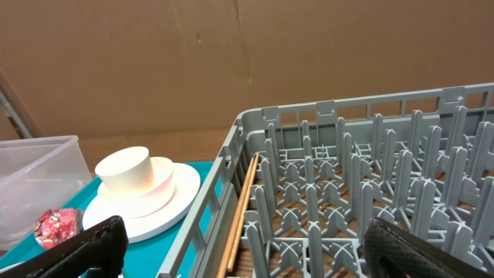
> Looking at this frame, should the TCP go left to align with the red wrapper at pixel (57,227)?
yes
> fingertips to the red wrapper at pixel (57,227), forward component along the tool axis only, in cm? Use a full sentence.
Looking down the gripper's axis, the fingertips are behind the red wrapper at pixel (57,227) by 21.1 cm.
